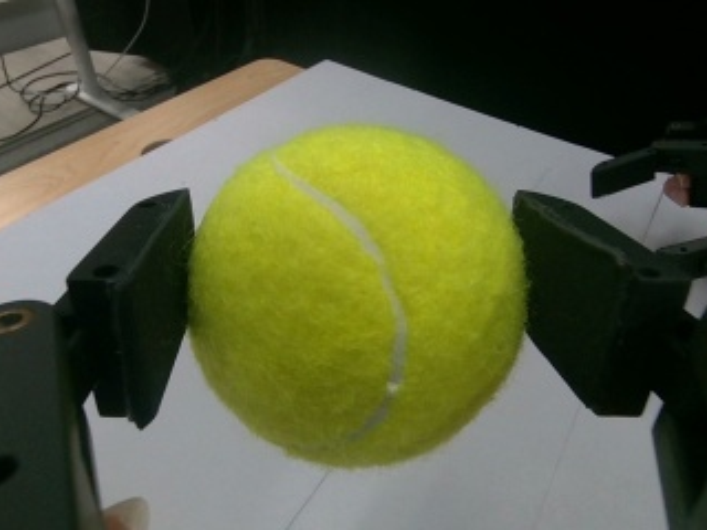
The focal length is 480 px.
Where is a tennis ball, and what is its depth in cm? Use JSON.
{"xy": [356, 272], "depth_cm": 8.0}
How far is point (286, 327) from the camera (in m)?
0.08
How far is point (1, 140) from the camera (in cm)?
170.5
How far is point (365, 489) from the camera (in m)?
0.23
